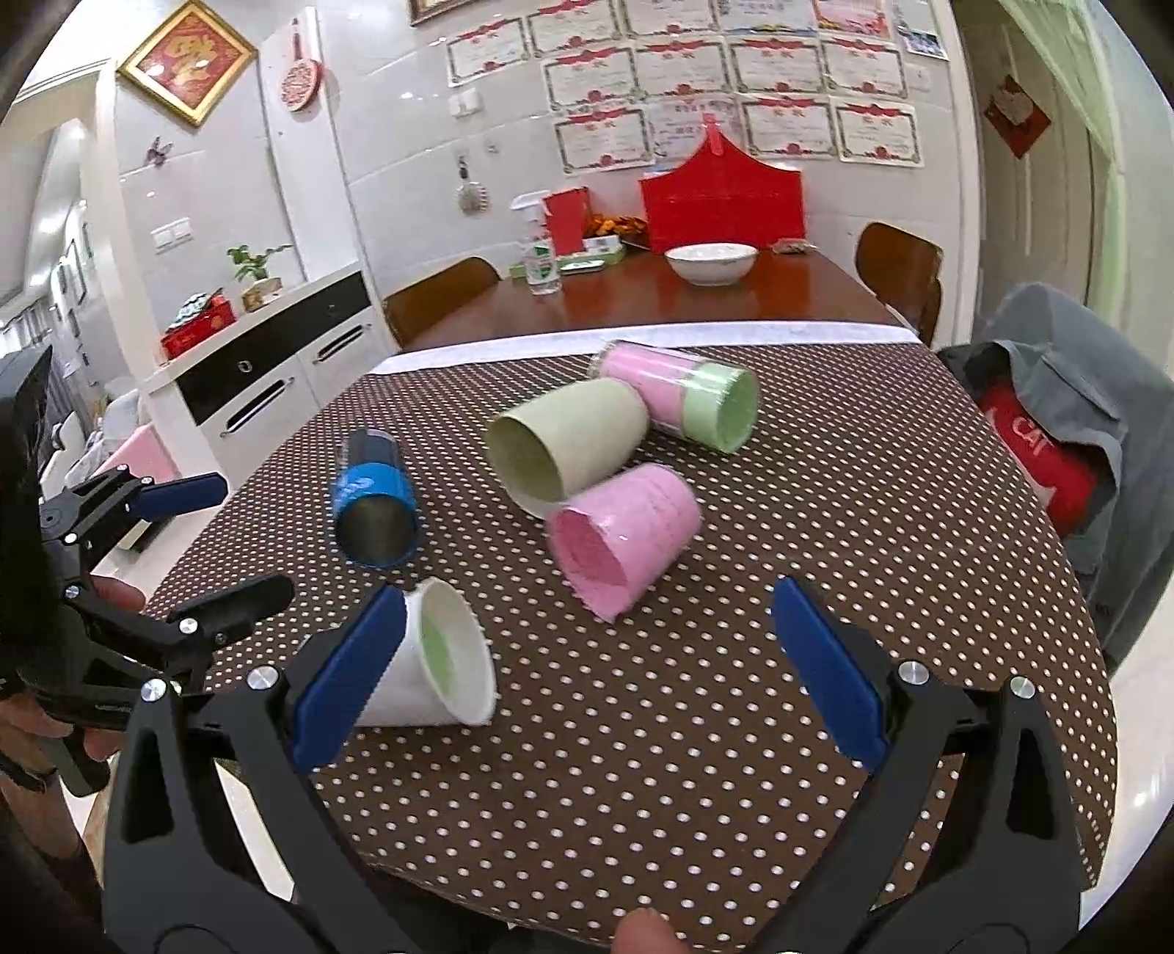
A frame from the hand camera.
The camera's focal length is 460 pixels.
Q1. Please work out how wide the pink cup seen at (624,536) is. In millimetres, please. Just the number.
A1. 60

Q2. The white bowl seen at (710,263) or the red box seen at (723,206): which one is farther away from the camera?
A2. red box

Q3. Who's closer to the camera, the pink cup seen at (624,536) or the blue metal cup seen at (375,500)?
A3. pink cup

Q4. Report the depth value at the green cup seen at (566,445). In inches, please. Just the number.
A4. 11.0

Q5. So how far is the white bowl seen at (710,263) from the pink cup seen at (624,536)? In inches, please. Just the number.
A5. 24.8

